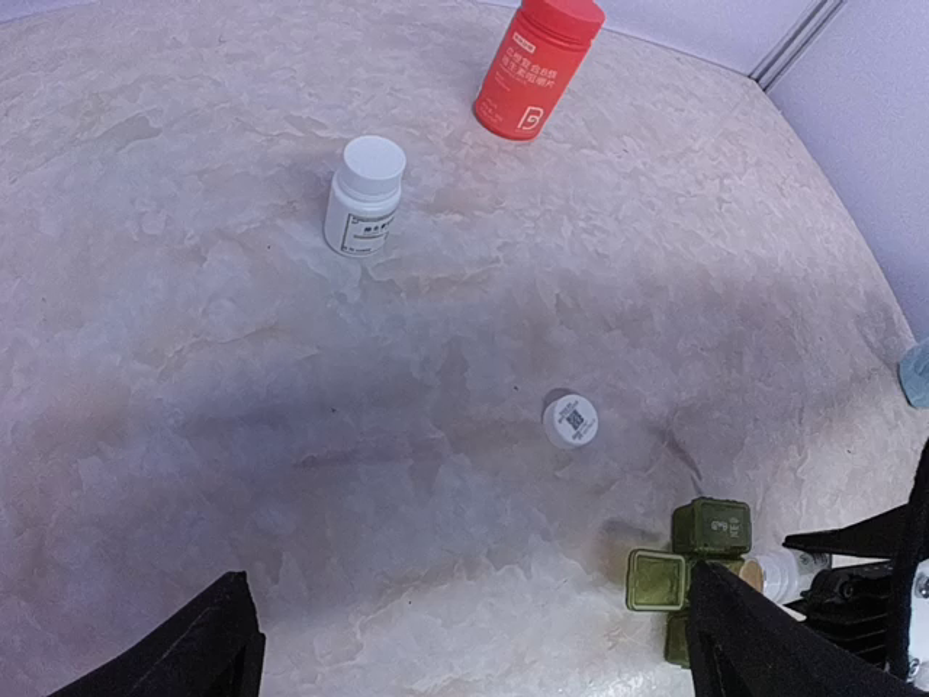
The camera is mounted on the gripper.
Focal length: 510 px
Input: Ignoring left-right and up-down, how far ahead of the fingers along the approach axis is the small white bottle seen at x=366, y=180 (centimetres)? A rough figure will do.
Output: Approximately 16 cm.
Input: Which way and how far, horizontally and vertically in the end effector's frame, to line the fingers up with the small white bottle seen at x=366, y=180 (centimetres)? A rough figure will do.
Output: It's 4 cm to the left and 6 cm up in the gripper's frame.
